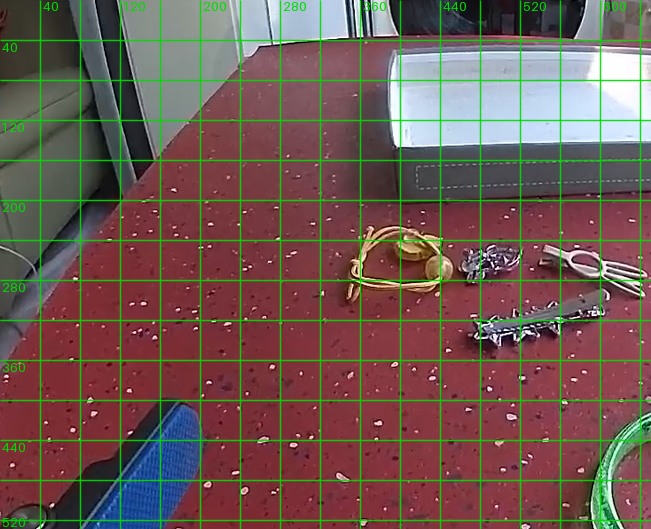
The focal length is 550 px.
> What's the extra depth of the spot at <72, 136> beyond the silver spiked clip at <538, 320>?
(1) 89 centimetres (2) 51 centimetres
(1) 89 centimetres
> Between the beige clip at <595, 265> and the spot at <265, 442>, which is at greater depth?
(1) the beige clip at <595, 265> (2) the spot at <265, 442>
(1) the beige clip at <595, 265>
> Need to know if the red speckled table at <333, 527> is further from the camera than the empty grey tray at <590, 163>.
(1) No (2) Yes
(1) No
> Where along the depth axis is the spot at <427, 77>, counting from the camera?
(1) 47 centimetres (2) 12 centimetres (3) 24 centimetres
(1) 47 centimetres
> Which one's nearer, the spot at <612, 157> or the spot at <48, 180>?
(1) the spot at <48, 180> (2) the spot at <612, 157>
(2) the spot at <612, 157>
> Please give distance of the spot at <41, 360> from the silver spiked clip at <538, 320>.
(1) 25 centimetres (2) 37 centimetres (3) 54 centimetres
(1) 25 centimetres
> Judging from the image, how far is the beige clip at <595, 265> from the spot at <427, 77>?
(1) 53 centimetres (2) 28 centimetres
(2) 28 centimetres
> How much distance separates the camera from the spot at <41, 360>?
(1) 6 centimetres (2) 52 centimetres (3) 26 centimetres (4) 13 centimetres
(3) 26 centimetres
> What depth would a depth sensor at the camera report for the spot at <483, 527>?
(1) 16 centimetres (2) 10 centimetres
(1) 16 centimetres
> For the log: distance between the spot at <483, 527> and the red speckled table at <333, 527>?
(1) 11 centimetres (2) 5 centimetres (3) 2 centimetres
(2) 5 centimetres
